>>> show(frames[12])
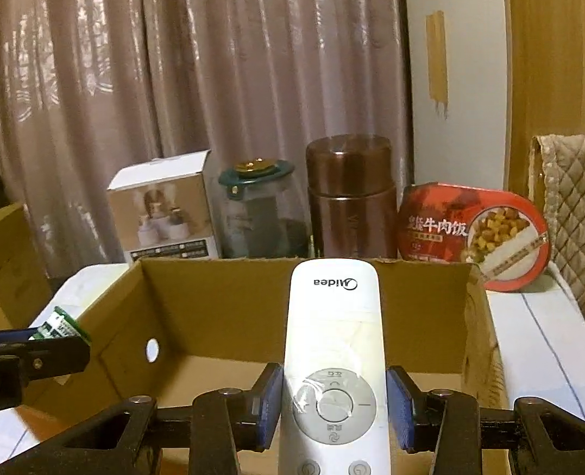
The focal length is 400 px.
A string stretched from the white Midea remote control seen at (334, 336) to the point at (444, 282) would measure 21.1 cm.
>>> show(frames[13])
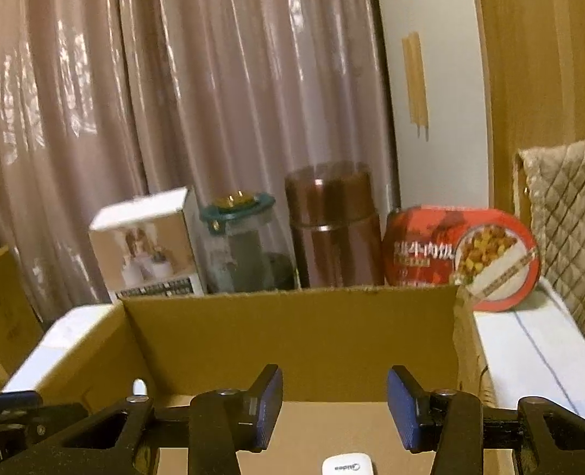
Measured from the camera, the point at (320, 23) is 122.1 cm away.
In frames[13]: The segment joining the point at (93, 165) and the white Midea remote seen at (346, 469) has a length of 146.9 cm.
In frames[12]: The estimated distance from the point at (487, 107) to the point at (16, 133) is 177.8 cm.
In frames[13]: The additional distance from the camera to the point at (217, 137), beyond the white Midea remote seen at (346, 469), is 112.3 cm.
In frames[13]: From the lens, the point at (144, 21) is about 119.9 cm away.
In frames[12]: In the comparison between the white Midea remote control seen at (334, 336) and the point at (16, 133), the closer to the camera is the white Midea remote control seen at (334, 336).
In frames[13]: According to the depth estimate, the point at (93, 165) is 141.6 cm from the camera.
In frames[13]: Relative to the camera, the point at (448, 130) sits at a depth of 72.9 cm.
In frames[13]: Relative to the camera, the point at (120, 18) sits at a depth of 120.8 cm.
